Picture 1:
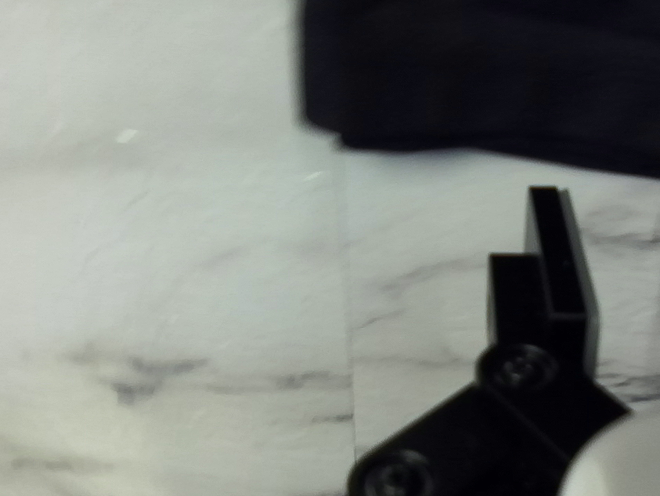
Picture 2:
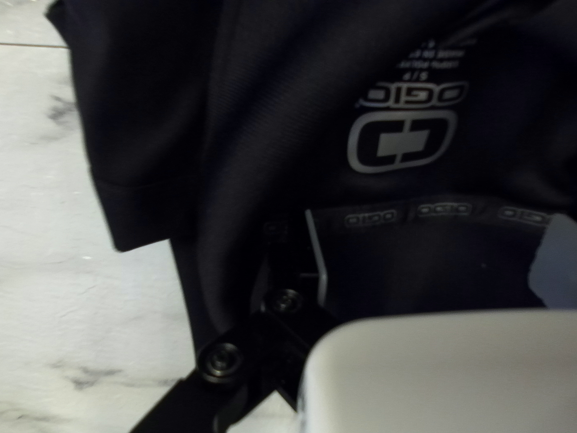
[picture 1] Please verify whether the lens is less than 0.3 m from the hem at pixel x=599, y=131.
Yes.

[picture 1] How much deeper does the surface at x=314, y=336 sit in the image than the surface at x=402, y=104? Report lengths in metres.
0.064 m behind.

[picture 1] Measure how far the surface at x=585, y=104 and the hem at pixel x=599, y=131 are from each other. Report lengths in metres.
approx 0.008 m

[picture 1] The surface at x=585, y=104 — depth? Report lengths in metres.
About 0.192 m.

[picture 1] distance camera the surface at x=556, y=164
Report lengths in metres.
It's about 0.213 m away.

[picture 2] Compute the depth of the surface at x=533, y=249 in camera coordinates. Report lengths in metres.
Somewhere near 0.190 m.

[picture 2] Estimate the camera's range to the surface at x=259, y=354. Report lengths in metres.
That's 0.097 m.

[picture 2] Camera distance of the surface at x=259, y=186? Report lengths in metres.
It's about 0.129 m away.

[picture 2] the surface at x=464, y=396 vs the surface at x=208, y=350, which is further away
The surface at x=208, y=350 lies farther out.

